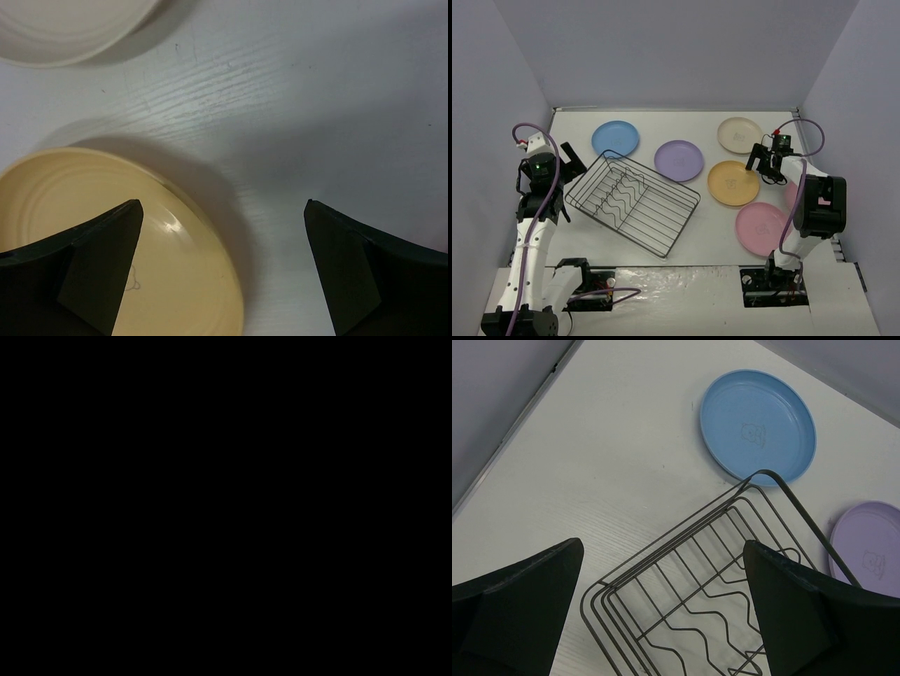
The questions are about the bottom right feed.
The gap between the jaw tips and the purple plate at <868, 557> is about 44.0 cm.
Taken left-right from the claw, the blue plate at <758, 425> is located 14.4 cm to the right.
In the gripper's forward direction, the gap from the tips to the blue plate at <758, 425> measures 31.3 cm.
